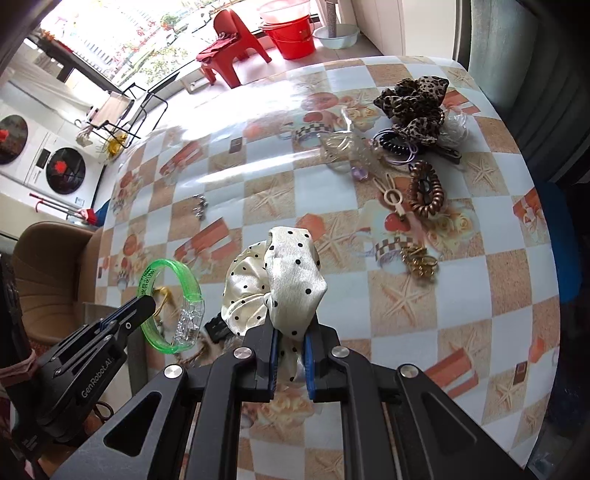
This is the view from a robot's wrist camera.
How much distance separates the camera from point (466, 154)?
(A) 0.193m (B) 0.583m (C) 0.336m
(A)
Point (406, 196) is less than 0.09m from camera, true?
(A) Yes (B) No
(B)
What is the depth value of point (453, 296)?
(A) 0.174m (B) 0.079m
(A)
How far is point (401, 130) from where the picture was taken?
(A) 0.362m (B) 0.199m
(B)
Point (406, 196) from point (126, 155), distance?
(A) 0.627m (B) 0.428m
(A)
